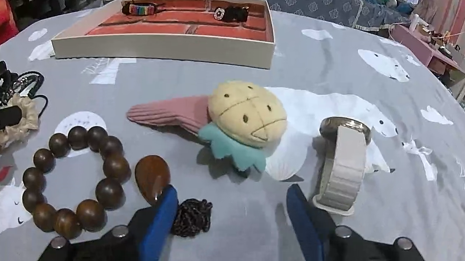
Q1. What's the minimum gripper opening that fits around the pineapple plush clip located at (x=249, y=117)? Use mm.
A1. approx. 54 millimetres

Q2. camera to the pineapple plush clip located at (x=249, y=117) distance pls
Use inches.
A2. approx. 5.8 inches

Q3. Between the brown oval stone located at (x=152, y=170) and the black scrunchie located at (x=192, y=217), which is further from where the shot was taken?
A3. the brown oval stone

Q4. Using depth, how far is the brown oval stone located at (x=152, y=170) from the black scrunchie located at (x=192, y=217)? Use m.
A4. approx. 0.047 metres

